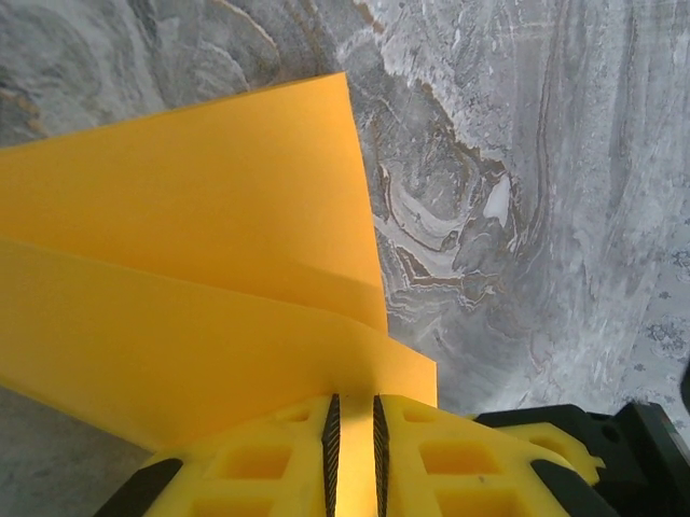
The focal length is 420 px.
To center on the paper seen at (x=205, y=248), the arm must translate left.
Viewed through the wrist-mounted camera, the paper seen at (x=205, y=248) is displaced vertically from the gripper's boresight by 43 millimeters up.
